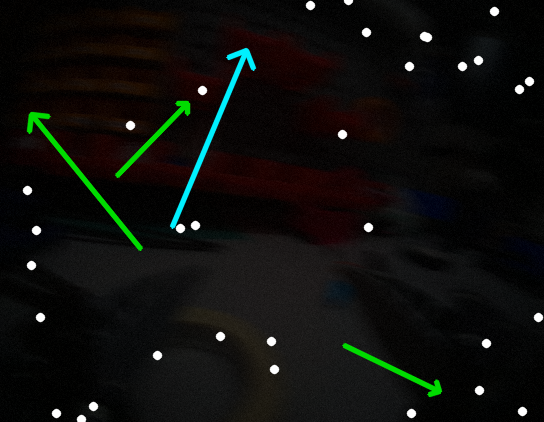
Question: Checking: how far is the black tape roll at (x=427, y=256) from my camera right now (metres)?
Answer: 0.400

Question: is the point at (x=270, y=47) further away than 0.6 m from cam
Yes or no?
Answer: No.

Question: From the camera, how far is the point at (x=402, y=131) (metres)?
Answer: 0.687

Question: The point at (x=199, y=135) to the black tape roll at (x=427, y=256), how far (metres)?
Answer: 0.536

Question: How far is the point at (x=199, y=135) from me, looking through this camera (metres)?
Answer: 0.400

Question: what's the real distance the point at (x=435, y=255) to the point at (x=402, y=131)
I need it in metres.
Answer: 0.479

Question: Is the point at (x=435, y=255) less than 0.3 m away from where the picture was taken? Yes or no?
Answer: No.

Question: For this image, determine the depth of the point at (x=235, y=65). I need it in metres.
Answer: 0.415

